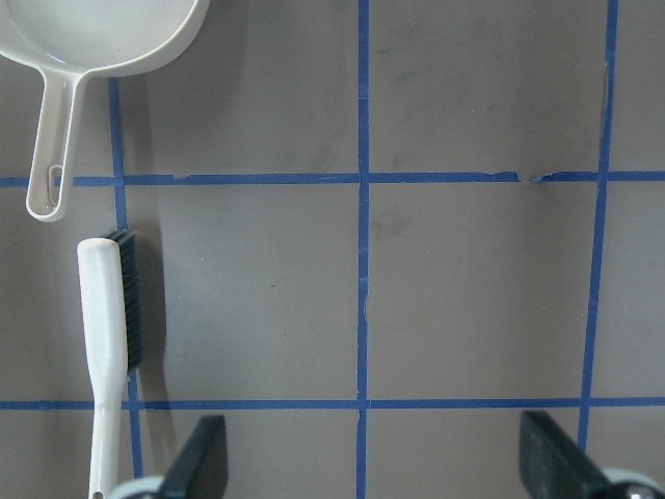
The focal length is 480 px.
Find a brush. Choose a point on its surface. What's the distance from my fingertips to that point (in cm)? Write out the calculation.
Where the fingertips would meet: pixel (371, 426), depth ≈ 16.0 cm
Brush: pixel (107, 259), depth ≈ 43.4 cm
Forward = object depth − fingertip depth = 43.4 − 16.0 = 27.4 cm
Right of the fingertips ≈ -22.0 cm
Down from the fingertips ≈ -4.8 cm
Total distance = √(forward² + right² + down²) = √(27.4² + (-22.0)² + (-4.8)²) = 35.5 cm
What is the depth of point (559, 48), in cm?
46.0
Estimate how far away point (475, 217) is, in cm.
48.4
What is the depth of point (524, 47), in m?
0.460
